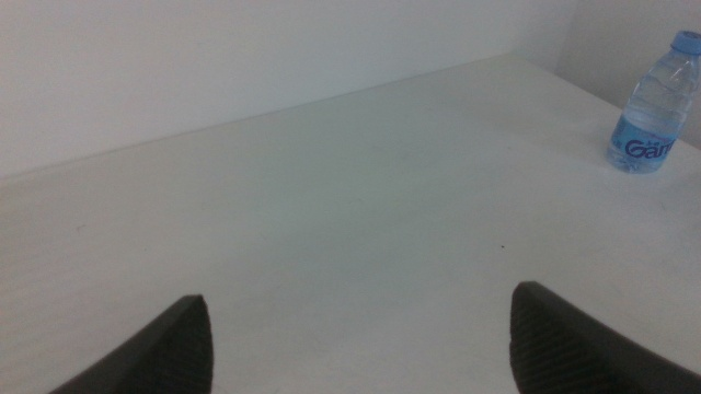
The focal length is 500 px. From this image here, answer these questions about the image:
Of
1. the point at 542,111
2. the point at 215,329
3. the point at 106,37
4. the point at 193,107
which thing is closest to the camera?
the point at 215,329

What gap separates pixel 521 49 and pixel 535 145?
0.924 ft

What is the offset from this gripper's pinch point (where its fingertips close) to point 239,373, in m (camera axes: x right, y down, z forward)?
(-0.091, 0.108, 0.273)

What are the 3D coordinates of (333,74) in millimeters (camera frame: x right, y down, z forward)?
(-23, -173, 699)

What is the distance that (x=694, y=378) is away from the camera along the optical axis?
0.248 feet

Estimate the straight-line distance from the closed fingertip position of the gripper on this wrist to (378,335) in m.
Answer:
0.319

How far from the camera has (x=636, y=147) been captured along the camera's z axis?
0.565 meters

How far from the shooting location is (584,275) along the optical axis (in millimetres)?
490

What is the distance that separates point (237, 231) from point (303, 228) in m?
0.071

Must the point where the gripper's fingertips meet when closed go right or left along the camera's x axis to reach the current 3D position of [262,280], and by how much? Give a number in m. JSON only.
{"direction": "left", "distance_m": 0.088}

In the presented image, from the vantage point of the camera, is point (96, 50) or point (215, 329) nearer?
point (215, 329)

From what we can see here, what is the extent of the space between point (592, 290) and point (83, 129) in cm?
55.7

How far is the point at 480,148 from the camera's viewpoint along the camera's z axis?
684 mm

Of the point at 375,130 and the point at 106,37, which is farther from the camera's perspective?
the point at 375,130

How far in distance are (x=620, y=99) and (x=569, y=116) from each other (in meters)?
0.198

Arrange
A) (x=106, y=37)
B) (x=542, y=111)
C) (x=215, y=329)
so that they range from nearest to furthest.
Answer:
(x=215, y=329)
(x=106, y=37)
(x=542, y=111)

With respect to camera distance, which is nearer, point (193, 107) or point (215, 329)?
point (215, 329)

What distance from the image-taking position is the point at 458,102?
2.565 feet

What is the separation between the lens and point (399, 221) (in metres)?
0.556

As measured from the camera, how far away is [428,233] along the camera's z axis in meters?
0.542

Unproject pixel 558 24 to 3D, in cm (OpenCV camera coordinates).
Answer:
(37.7, -31.4, 90.6)

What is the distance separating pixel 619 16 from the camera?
833 mm

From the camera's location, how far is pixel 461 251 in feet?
1.707

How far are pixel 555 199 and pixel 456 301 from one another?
0.218m

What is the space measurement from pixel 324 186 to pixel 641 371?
53.0 centimetres

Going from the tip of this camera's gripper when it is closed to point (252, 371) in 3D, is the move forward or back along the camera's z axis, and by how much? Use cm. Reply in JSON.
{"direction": "forward", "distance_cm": 27.4}

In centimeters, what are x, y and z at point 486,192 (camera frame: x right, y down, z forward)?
(16.7, -0.7, 60.6)
